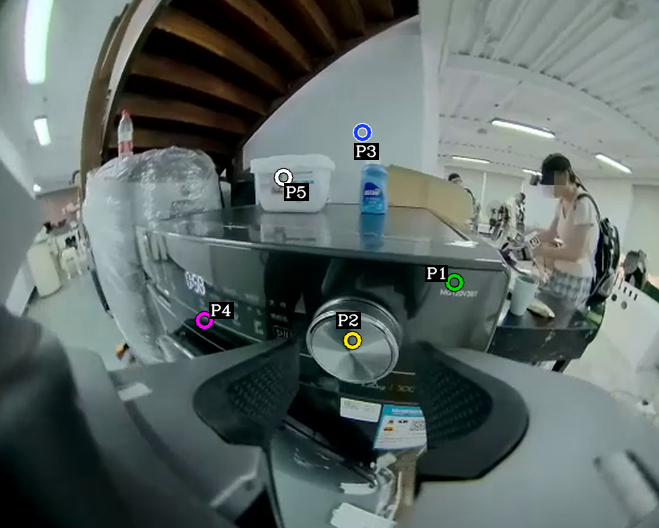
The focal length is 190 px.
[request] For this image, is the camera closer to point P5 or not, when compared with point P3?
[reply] yes
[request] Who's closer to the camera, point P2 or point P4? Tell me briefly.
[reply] Point P2 is closer.
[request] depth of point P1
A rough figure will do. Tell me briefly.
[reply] 10 cm.
